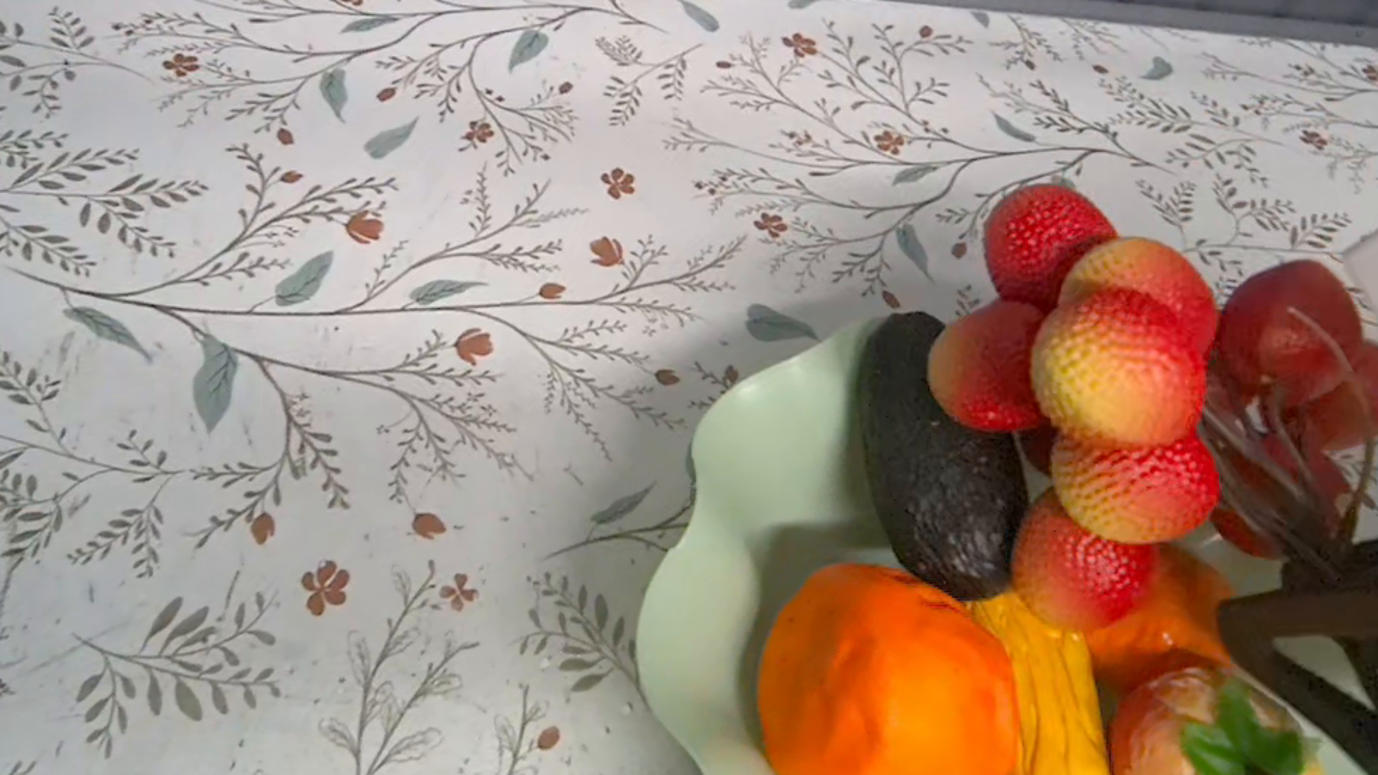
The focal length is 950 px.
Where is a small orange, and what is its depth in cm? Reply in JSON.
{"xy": [885, 681], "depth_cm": 26.5}
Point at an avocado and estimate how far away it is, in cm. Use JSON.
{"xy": [949, 494], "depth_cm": 28.5}
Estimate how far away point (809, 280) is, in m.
0.431
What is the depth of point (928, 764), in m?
0.264
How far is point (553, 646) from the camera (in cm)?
32.7
